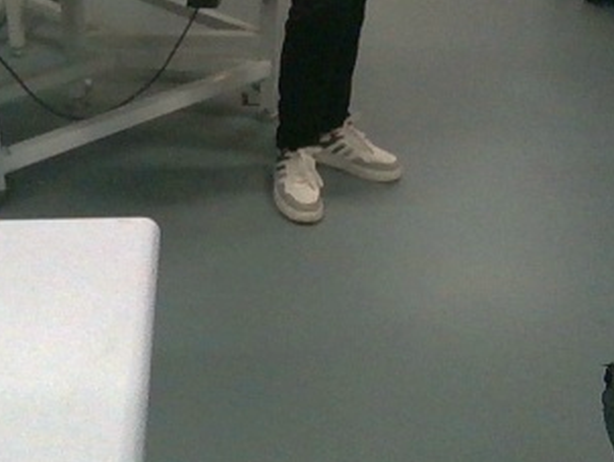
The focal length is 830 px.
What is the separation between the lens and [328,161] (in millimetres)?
2115

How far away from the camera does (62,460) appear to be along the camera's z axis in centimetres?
39.9

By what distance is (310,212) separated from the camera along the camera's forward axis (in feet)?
6.288

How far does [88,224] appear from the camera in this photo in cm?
56.1

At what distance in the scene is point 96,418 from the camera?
423mm

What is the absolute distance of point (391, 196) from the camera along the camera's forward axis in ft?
6.746

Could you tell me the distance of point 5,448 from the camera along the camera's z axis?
403 millimetres

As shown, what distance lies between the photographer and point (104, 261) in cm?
52.8

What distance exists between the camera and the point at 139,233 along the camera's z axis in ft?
1.834
